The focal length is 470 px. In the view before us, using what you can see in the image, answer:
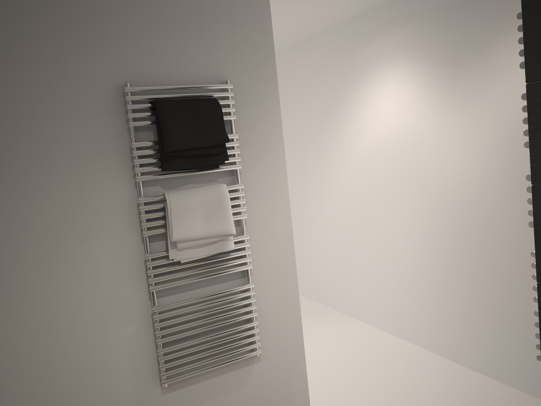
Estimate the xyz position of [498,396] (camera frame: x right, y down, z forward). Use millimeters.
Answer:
(1341, 1229, 2754)

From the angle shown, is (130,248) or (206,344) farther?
(206,344)

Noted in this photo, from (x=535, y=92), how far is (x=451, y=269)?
2090mm

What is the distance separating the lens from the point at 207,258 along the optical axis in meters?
2.06

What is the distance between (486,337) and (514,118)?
1.37 meters

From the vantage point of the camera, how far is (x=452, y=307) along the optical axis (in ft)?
10.4

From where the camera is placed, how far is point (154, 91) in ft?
6.46

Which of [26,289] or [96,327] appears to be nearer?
[26,289]

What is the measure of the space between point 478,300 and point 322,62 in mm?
2310

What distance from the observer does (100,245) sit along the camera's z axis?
6.19ft

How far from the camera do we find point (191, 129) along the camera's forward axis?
1.92 metres

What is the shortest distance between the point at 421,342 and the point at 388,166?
133 cm

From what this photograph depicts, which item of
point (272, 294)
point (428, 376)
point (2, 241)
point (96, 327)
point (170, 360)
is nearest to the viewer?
point (2, 241)

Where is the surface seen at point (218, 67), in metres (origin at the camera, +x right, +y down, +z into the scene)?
(-0.23, -0.54, 2.10)

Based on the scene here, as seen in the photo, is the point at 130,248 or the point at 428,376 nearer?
the point at 130,248

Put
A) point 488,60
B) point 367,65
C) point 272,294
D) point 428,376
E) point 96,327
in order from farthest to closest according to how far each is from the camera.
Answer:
point 367,65 → point 428,376 → point 488,60 → point 272,294 → point 96,327

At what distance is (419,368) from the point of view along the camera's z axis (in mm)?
3175

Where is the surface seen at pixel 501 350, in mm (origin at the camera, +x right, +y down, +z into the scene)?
(1414, 994, 2865)

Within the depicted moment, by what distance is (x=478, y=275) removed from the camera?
2946 millimetres

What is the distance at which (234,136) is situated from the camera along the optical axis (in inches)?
82.6

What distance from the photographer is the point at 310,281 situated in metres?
4.78

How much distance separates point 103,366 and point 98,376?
0.04 metres

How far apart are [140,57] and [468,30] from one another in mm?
1945
